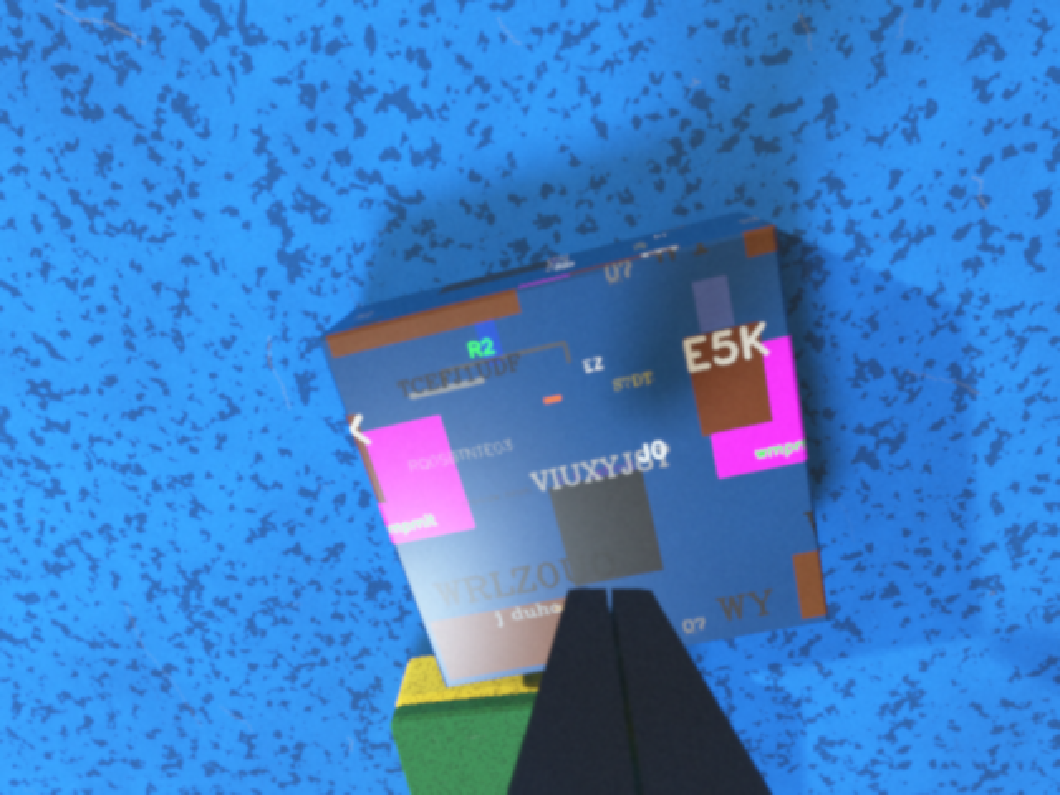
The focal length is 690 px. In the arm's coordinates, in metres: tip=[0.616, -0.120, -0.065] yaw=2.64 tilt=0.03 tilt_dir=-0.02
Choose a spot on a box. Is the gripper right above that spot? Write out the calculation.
Box: at (590, 443)
Going straight down, the gripper lands at: (599, 513)
Error right in the picture ≈ -0.003 m
Error up in the picture ≈ 0.016 m
Picture right, in the arm's axes = (cos(yaw), sin(yaw)) = (cos(2.64), sin(2.64)) = (-0.877, 0.481)
Picture up, in the arm's axes = (-sin(yaw), cos(yaw)) = (-0.481, -0.877)
Move = error right × picture right + error up × picture up = -0.003 × (-0.877, 0.481) + 0.016 × (-0.481, -0.877) = (-0.005, -0.015) m
New position = tip + move = (0.616, -0.120) + (-0.005, -0.015) = (0.611, -0.135) m
Distance to move = √((-0.005)² + (-0.015)²) = 0.016 m
Lined up (within 0.02 m)? 0.016 < 0.02, so yes
